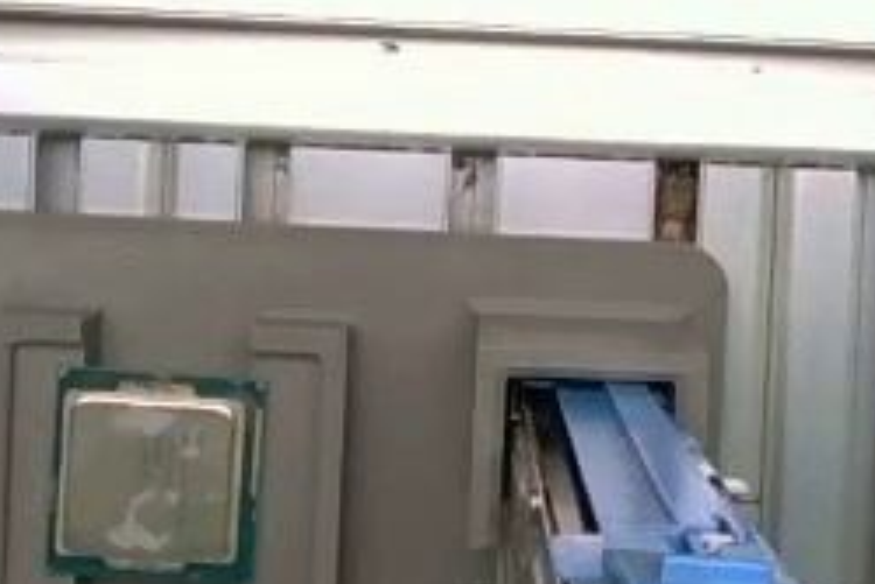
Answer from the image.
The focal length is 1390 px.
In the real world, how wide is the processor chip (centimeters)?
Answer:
Around 3cm.
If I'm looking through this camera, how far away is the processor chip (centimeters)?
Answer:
Around 25cm.
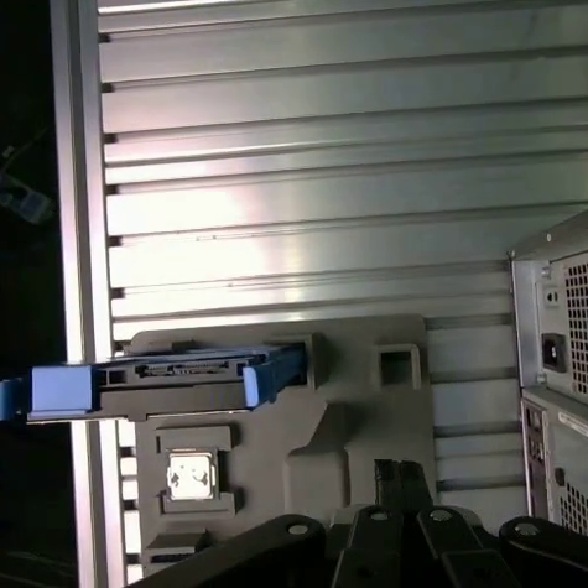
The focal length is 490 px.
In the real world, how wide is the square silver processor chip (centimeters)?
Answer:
Around 3cm.
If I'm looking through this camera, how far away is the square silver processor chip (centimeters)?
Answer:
Around 34cm.
